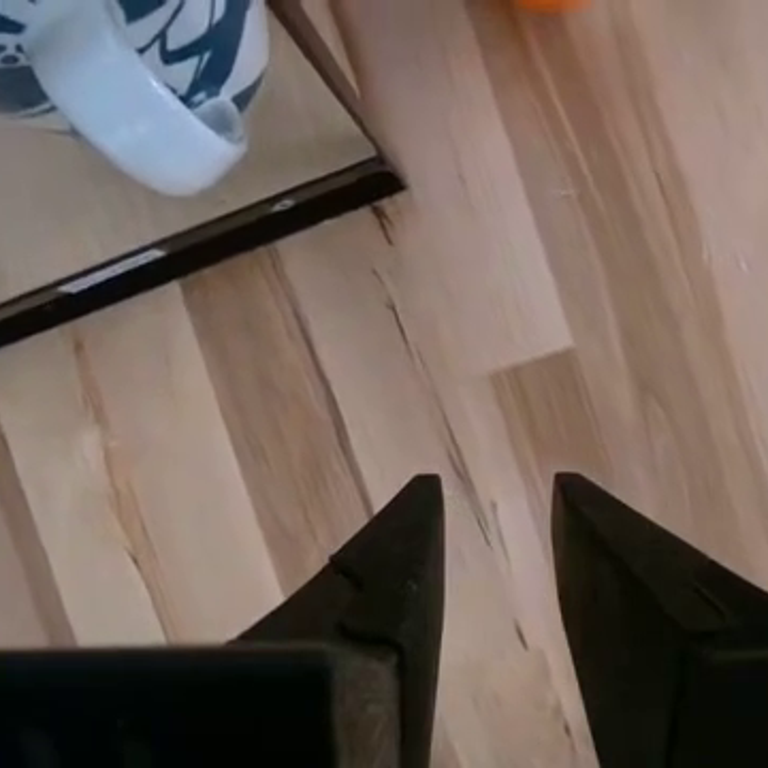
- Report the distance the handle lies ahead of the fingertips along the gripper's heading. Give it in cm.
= 3.6
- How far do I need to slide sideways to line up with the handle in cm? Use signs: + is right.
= -5.8
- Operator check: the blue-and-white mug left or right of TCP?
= left
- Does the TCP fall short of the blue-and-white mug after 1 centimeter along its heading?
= Yes.
